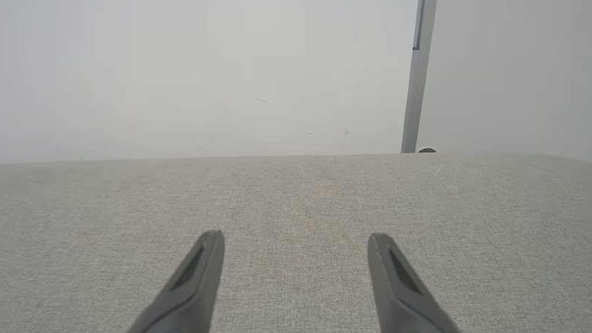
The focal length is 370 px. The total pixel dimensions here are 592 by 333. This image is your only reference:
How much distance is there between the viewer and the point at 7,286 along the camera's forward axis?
0.851 feet

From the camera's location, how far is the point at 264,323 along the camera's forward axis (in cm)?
22.9

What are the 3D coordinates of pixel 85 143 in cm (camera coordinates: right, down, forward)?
(-40.0, -4.4, 68.7)

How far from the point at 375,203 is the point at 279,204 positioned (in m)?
0.091

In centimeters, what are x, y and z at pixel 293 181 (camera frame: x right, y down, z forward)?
(-0.3, 1.6, 38.9)

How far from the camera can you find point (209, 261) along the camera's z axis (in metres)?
0.095

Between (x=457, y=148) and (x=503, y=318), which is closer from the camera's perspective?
(x=503, y=318)

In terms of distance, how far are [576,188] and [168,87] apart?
0.599 meters

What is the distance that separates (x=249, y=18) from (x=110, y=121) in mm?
317

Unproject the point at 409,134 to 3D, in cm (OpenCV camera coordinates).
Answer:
(21.1, -5.9, 69.0)

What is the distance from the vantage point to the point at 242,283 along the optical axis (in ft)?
0.844

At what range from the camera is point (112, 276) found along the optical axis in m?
0.265

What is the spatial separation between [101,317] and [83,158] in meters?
0.559

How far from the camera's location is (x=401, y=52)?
61.6 cm

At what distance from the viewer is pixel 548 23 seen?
0.600 meters

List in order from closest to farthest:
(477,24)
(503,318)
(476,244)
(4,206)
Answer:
1. (503,318)
2. (476,244)
3. (4,206)
4. (477,24)

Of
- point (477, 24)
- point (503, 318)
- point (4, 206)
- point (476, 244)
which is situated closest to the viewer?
point (503, 318)

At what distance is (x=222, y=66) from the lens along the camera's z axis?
626 mm

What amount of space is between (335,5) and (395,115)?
0.216m

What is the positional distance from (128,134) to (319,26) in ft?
1.306

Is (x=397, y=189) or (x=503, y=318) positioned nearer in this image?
(x=503, y=318)

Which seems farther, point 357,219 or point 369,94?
point 369,94

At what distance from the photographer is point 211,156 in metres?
0.705
